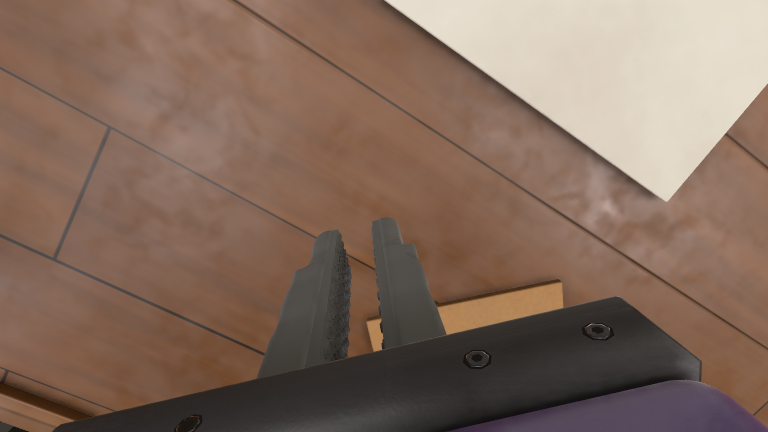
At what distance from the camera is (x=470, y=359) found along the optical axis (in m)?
0.066

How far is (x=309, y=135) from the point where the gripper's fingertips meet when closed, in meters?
0.181

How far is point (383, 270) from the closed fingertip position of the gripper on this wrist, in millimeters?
56

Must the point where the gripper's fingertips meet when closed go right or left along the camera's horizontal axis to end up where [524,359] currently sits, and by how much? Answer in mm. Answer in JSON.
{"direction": "right", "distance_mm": 34}

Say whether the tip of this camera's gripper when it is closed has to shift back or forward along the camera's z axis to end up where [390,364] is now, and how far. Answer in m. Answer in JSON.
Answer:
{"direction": "back", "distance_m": 0.115}

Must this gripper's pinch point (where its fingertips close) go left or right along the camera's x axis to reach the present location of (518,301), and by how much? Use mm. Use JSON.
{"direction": "right", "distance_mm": 146}

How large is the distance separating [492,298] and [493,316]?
0.021 metres

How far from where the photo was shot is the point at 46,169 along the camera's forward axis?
0.330m

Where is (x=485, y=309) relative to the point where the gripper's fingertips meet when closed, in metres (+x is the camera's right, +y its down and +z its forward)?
(0.113, 0.079, 0.207)

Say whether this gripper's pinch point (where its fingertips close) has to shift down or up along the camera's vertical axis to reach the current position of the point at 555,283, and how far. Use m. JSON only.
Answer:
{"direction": "down", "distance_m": 0.052}

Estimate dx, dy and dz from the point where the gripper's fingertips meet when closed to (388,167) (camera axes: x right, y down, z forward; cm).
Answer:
(1.5, -5.8, 16.4)

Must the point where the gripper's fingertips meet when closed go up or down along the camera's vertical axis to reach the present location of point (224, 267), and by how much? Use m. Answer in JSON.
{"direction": "down", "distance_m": 0.034}

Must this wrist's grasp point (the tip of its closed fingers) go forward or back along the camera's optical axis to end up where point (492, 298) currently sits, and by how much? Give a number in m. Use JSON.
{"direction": "forward", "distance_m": 0.203}

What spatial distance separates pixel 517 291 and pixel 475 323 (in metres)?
0.053

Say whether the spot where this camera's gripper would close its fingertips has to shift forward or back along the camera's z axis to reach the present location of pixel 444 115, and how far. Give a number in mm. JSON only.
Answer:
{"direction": "forward", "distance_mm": 152}

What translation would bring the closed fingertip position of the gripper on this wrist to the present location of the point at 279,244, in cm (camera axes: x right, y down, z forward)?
(-8.7, 1.2, 18.0)

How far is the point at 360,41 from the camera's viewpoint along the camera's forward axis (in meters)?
0.315

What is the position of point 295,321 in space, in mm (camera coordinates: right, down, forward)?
(-25, 30, 111)

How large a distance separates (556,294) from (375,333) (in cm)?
18.6

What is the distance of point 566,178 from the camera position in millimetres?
362
